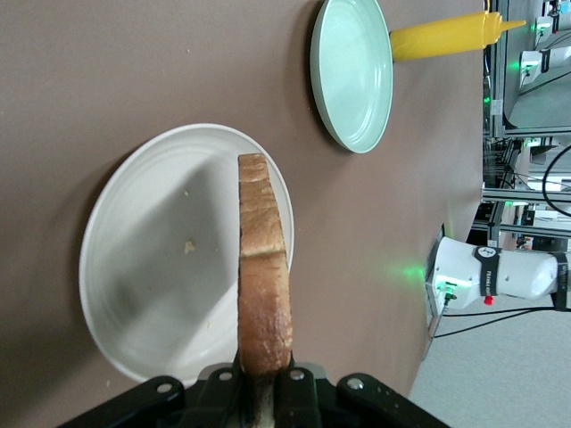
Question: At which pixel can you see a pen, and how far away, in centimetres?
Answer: Not in the image.

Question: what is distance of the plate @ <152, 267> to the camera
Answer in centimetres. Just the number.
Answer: 24.3

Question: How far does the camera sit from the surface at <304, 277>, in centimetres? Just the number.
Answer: 42.4

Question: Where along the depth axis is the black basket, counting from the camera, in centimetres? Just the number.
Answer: No black basket in view.

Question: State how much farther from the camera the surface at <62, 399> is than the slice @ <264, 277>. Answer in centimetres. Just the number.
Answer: 10.3

